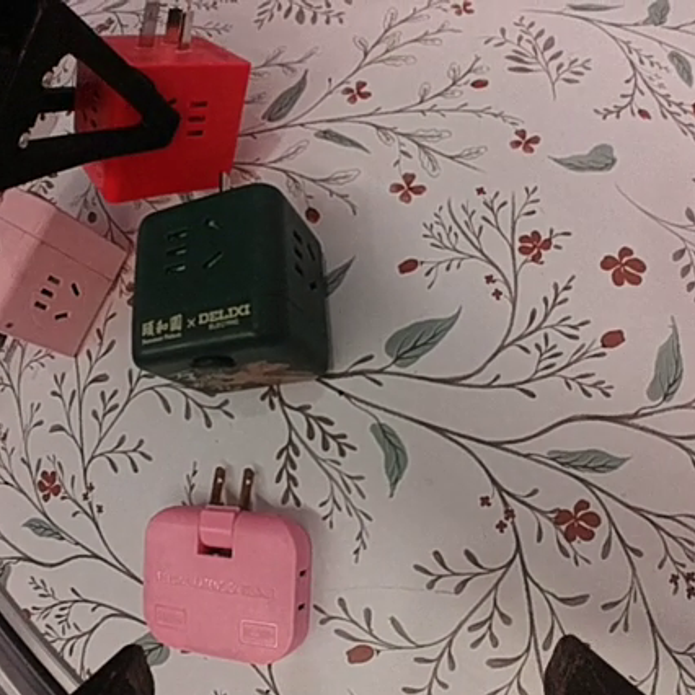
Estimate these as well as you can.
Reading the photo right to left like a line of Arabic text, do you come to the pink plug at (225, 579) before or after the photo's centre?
after
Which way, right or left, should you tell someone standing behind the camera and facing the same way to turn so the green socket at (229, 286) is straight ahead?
left
